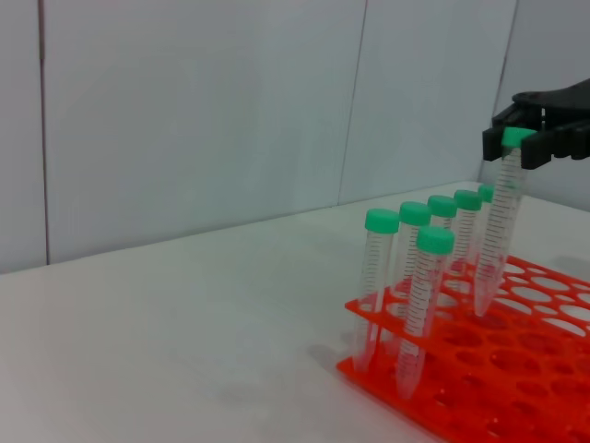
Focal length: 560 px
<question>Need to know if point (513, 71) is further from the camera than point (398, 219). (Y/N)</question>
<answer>Y.</answer>
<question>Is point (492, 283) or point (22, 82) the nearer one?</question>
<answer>Point (492, 283) is closer.</answer>
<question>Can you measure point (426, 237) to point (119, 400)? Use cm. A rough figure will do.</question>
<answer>Close to 20 cm.</answer>
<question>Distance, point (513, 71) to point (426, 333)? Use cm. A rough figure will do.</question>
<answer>75 cm</answer>
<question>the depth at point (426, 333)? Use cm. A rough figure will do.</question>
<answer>Depth: 34 cm.</answer>
